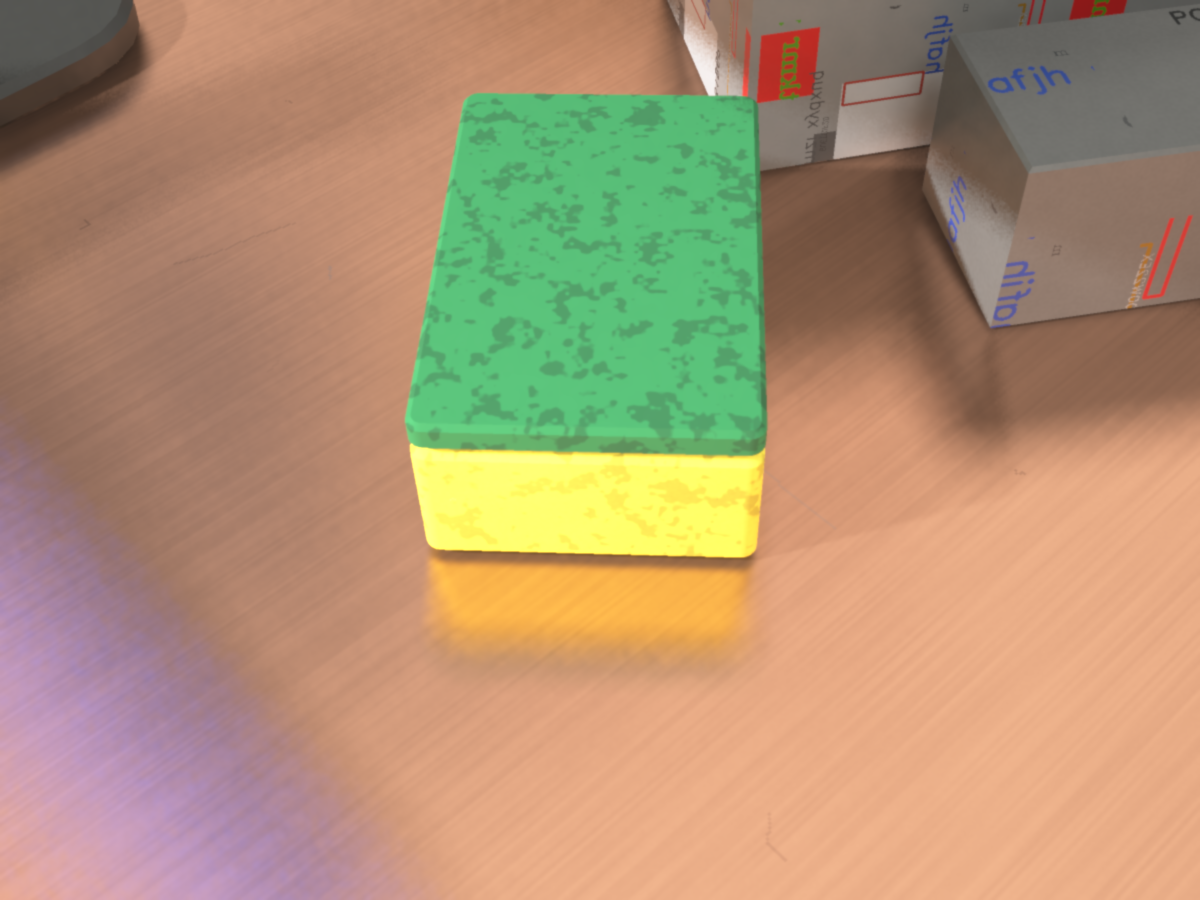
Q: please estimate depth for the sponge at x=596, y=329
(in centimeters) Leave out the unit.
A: 24.4
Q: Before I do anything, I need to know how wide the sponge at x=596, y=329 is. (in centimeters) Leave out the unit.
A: 5.7
